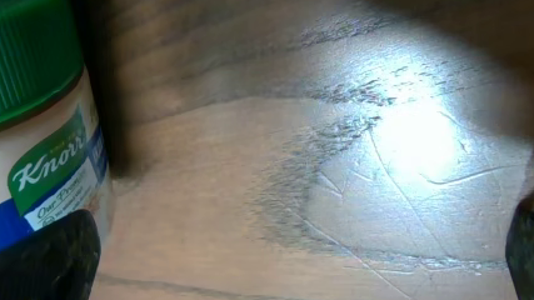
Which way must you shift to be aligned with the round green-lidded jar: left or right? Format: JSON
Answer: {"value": "left"}
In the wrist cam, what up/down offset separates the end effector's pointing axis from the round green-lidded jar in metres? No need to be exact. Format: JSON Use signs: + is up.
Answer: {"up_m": 0.02}
